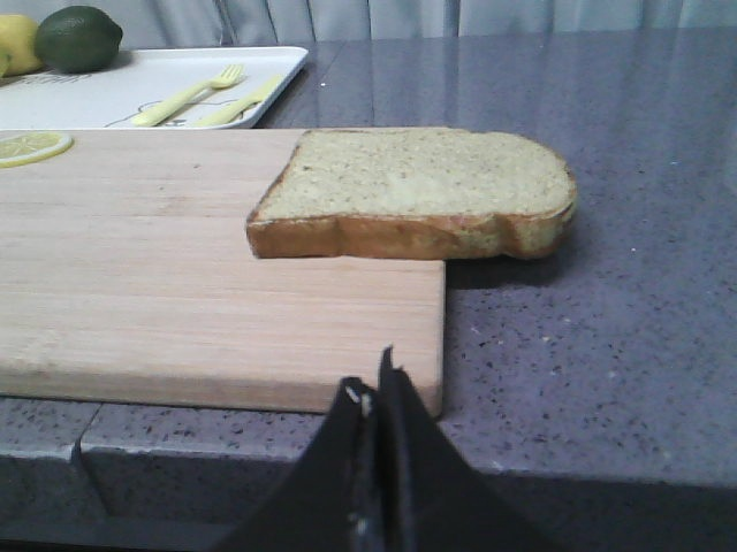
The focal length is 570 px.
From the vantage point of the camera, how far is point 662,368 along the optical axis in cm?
20.3

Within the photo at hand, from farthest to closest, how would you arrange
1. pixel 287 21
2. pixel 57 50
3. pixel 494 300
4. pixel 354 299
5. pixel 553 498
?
1. pixel 287 21
2. pixel 57 50
3. pixel 494 300
4. pixel 354 299
5. pixel 553 498

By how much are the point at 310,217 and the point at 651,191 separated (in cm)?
20.0

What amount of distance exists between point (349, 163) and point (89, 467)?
0.179m

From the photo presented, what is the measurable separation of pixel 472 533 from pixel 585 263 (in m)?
0.220

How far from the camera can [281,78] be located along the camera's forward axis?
21.43 inches

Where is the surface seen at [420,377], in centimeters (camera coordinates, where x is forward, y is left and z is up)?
(18.4, -1.8, -3.7)

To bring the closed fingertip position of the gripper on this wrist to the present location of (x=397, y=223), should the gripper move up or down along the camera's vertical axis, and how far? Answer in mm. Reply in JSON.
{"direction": "up", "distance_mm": 48}

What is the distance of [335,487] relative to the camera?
75 millimetres

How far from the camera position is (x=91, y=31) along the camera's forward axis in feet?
1.949

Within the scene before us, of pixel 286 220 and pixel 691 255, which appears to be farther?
pixel 691 255

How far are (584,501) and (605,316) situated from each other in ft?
0.271

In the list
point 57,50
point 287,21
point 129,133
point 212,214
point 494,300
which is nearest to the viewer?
point 494,300

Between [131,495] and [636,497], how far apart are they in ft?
0.526

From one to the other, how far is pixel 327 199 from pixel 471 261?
75 mm

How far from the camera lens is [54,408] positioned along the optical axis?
0.202 meters

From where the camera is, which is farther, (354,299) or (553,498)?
(354,299)

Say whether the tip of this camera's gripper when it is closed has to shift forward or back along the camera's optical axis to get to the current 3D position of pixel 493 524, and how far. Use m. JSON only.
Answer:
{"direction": "back", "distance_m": 0.051}

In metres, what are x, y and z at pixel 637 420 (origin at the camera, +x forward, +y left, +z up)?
(0.184, -0.087, -0.051)

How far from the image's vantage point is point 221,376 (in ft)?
0.625

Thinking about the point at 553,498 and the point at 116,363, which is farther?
the point at 116,363

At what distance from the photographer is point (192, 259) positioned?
9.98 inches

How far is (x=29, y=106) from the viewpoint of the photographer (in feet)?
1.703

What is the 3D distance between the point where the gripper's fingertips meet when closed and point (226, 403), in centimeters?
9.5

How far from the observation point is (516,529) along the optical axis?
0.064 meters

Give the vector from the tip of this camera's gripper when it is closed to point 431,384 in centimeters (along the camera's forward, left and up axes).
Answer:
(6.7, -1.8, -0.8)

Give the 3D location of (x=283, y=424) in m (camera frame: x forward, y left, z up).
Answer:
(0.188, 0.027, -0.054)
